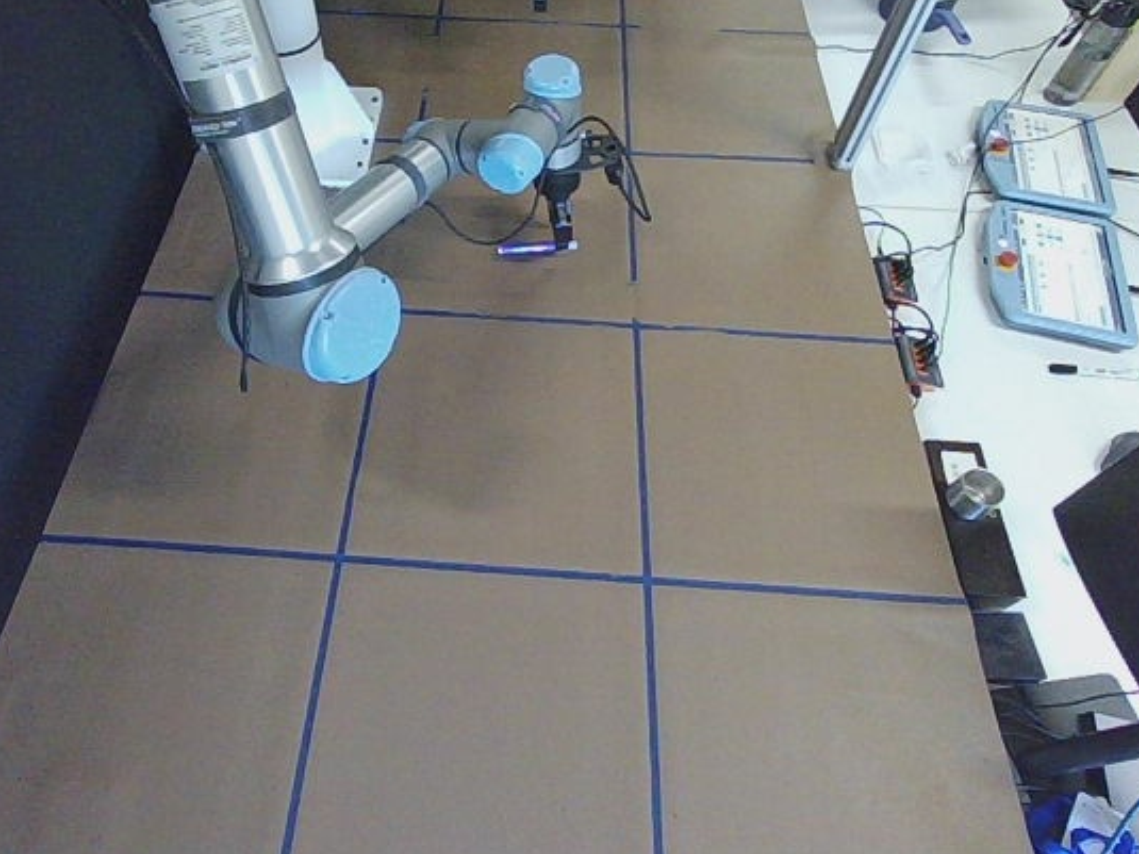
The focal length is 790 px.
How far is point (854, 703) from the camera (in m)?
0.922
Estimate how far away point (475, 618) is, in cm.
97.9
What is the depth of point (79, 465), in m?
1.099
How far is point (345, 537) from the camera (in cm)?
103.8
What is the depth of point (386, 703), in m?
0.924
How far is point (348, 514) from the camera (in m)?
1.059
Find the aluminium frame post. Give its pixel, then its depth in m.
(899, 52), 1.234 m
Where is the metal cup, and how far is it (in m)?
(976, 493), 1.091 m
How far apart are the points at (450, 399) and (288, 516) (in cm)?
27.9
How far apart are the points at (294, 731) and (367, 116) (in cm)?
104.0
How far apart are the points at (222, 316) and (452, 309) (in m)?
0.487
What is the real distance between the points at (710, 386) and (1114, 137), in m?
1.193
